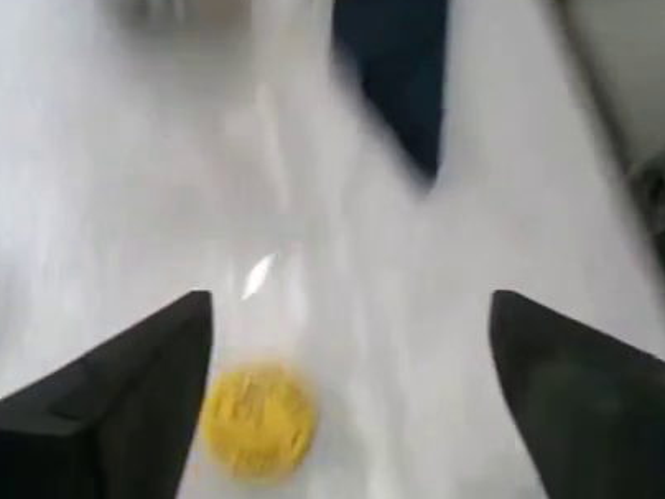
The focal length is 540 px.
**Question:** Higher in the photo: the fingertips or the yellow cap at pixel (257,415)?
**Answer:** the fingertips

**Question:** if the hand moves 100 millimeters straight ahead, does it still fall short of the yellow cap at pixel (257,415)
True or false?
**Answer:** false

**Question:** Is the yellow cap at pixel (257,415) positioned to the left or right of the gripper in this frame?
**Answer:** left

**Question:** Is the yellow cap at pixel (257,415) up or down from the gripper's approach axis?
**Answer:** down

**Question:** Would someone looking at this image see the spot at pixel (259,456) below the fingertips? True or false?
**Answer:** true

